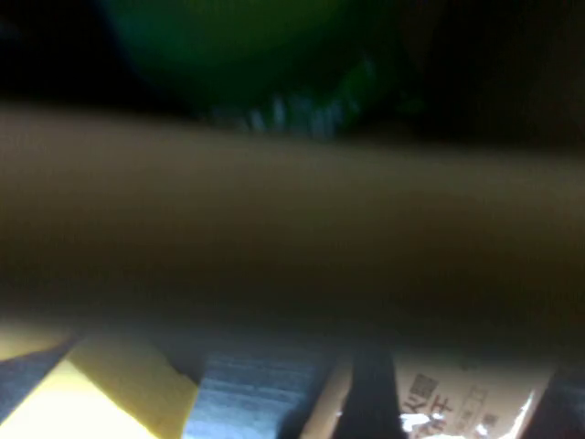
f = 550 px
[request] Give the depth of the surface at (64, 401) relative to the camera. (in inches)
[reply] about 5.6 inches
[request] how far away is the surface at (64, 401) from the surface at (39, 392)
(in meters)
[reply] about 0.007 meters
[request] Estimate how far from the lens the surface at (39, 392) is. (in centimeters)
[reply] about 14.2 centimeters
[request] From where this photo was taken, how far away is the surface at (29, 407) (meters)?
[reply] about 0.143 meters
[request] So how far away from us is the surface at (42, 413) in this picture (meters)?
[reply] about 0.144 meters
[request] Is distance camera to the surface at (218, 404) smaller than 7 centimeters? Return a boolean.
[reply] false
